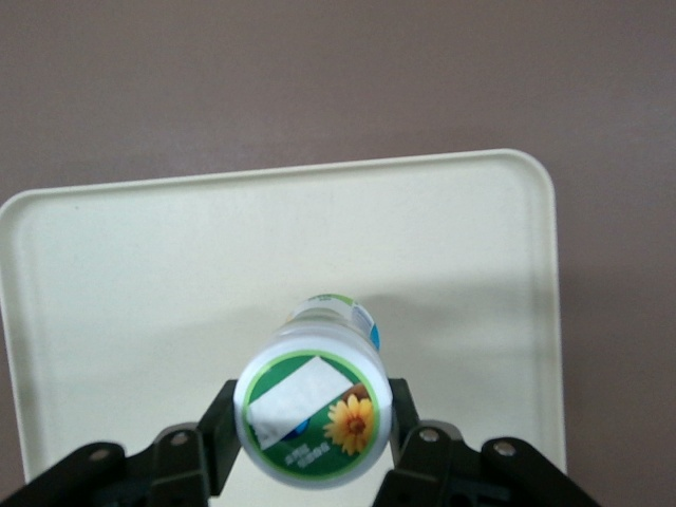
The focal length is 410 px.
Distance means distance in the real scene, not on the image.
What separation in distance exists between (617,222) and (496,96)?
0.124 metres

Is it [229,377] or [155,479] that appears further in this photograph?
[229,377]

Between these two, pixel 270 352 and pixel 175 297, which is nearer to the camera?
pixel 270 352

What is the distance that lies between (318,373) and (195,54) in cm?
25.3

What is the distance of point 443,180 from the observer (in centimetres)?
28.5

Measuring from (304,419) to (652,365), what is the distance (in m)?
0.286

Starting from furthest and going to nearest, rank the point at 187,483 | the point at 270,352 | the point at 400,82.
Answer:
the point at 400,82 → the point at 270,352 → the point at 187,483

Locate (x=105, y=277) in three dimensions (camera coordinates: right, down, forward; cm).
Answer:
(-17.3, 1.7, 29.4)

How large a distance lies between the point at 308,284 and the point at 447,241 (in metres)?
0.103

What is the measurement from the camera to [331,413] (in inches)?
5.34

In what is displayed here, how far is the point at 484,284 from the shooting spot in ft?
0.948

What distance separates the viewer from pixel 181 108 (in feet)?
0.941

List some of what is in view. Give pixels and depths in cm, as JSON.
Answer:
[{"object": "cream-beige tray", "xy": [127, 274], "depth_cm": 29.4}, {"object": "green gum", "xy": [315, 407], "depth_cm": 13.6}]

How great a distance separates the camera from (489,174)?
0.284 metres

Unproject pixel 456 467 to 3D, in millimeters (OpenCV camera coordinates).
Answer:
(27, 51, 97)

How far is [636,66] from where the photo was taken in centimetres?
27.9

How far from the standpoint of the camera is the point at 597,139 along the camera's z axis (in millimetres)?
283

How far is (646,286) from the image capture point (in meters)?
0.289
